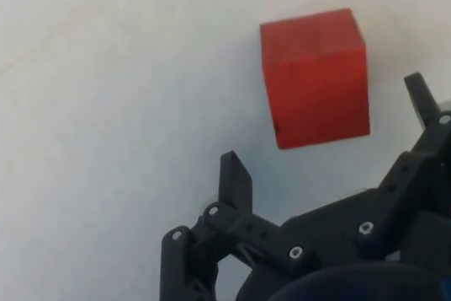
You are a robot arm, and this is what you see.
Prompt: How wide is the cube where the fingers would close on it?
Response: 4.7 cm

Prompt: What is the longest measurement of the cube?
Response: 6.7 cm

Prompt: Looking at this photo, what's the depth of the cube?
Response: 23.9 cm

